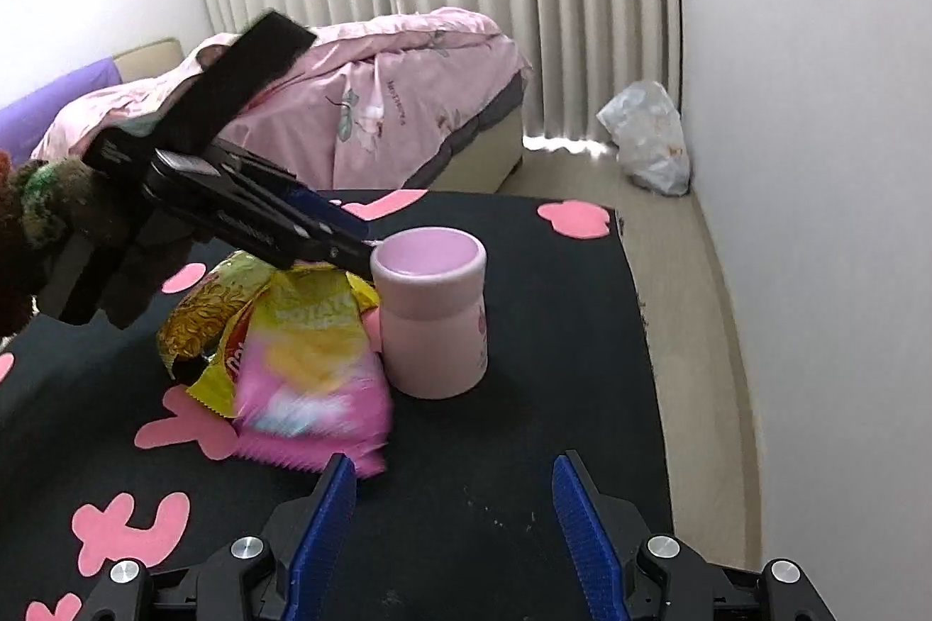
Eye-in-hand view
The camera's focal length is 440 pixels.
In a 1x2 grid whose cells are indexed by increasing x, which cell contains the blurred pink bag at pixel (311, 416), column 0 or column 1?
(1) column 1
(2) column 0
(2) column 0
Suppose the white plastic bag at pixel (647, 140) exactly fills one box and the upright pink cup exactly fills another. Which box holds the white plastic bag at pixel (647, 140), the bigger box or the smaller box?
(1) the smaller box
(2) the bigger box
(2) the bigger box
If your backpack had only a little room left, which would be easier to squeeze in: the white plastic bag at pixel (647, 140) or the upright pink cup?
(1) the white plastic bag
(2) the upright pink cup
(2) the upright pink cup
